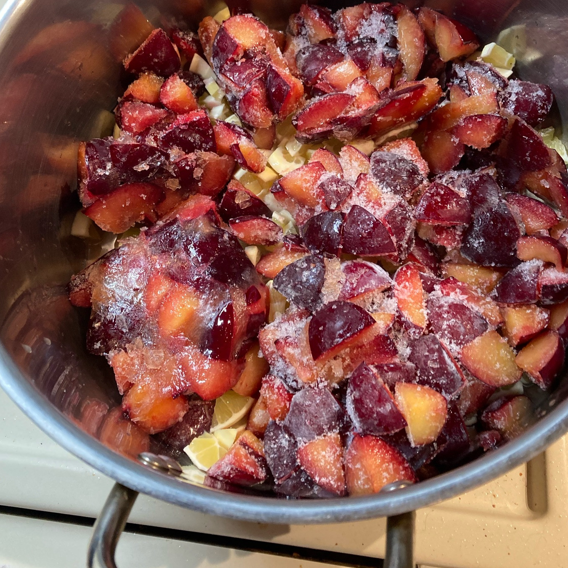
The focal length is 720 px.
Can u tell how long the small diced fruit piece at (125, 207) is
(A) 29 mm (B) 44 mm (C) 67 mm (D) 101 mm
(B)
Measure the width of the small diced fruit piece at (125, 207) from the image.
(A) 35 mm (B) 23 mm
(B)
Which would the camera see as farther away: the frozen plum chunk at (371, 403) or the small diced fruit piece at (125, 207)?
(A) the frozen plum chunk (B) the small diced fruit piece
(B)
